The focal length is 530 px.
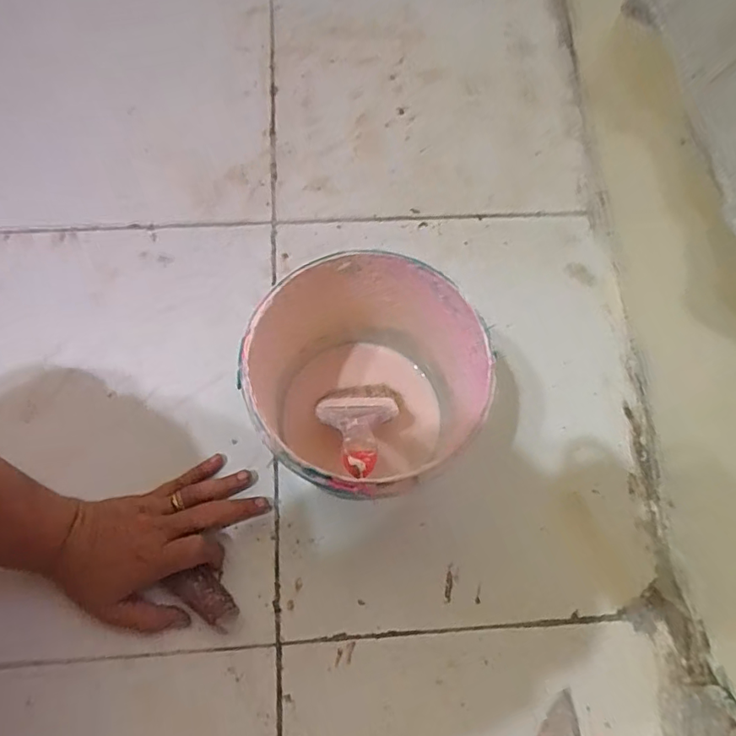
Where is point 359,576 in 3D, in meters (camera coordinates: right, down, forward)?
(-0.007, 0.174, 0.445)

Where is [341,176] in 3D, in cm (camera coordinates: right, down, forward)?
(-2.9, -20.6, 57.5)

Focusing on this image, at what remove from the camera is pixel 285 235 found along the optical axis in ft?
1.815

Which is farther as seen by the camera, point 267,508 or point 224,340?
point 224,340

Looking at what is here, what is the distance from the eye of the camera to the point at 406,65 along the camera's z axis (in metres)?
0.631

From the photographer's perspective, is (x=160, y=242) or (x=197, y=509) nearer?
(x=197, y=509)

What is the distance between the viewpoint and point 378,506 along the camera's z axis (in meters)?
0.461

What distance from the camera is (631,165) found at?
550 mm

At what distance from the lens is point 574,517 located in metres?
0.468

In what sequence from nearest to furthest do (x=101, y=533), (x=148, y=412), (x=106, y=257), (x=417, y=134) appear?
1. (x=101, y=533)
2. (x=148, y=412)
3. (x=106, y=257)
4. (x=417, y=134)

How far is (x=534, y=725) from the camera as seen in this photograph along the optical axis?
0.421m

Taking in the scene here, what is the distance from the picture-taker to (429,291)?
0.383 metres

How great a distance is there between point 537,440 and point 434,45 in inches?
18.80

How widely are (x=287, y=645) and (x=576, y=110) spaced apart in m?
0.632

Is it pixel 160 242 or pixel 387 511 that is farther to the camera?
pixel 160 242

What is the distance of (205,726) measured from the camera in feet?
1.329

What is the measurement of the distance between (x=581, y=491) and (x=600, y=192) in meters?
0.322

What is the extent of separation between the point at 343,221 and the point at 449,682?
1.424 feet

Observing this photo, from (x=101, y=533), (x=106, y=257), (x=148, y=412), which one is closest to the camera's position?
(x=101, y=533)

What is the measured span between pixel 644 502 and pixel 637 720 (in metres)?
0.169

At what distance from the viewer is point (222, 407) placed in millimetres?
485

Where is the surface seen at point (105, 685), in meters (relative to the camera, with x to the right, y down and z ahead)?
(-0.202, 0.244, 0.410)

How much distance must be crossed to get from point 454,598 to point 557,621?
0.087 m
